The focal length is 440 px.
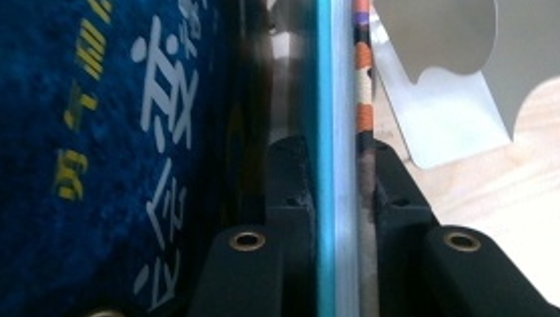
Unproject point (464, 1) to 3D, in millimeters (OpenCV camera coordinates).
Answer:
(102, -87, 235)

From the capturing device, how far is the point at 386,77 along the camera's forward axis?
1.163ft

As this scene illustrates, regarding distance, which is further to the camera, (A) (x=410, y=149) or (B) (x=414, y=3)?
(A) (x=410, y=149)

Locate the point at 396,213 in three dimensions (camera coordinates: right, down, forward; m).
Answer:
(0.021, 0.010, 0.078)

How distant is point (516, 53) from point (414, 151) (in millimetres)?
103

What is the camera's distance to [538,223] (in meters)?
0.336

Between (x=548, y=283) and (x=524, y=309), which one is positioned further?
(x=548, y=283)

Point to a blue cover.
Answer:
(65, 151)

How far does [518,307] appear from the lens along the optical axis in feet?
0.182

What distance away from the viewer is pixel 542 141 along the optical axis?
349 millimetres

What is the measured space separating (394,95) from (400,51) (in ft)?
0.117

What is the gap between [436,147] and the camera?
344 millimetres

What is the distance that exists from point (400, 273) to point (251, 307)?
3.1cm

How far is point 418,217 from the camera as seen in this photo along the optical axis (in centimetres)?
7.7

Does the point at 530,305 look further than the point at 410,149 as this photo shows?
No

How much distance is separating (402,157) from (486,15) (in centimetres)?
14.2

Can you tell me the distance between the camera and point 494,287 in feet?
0.195

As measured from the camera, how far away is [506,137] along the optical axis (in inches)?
13.69
